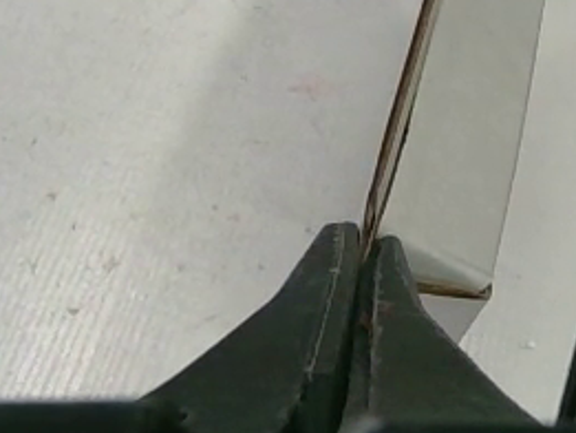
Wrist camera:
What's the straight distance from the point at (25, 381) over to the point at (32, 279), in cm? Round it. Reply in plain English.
Taking depth into account, the point at (25, 381) and the point at (32, 279) are 3 cm apart.
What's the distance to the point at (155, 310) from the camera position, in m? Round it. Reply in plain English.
The range from the camera to the point at (155, 310) is 0.30 m.
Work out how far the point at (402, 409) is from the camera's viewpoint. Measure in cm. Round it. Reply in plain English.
In camera coordinates, the point at (402, 409) has a depth of 8 cm.
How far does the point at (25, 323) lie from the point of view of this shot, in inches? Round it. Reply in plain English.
From where the picture was taken, the point at (25, 323) is about 12 in away.
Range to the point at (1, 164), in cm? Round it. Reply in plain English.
From the viewpoint of this photo, the point at (1, 164) is 31 cm away.
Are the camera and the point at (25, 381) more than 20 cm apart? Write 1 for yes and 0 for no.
1
